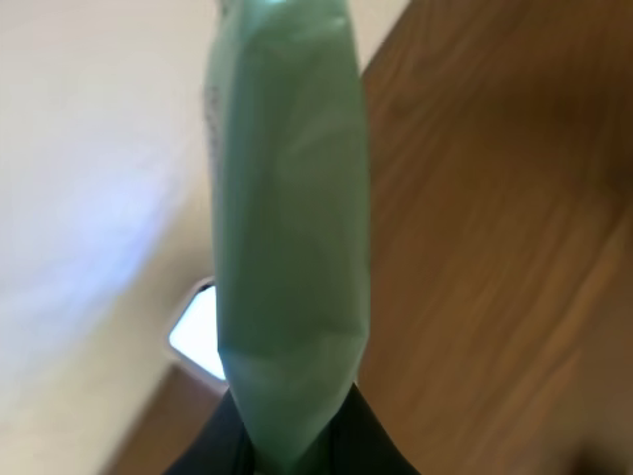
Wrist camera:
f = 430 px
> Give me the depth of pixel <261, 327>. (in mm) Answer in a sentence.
The depth of pixel <261, 327> is 72 mm.
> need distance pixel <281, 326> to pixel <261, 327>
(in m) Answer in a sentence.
The Euclidean distance from pixel <281, 326> to pixel <261, 327> measures 0.003 m.
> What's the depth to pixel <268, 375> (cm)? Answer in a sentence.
The z-distance from the camera to pixel <268, 375> is 7.3 cm.
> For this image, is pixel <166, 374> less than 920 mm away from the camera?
yep
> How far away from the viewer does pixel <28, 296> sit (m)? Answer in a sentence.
Relative to the camera, pixel <28, 296> sits at a depth of 0.336 m.
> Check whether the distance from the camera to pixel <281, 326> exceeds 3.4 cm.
yep
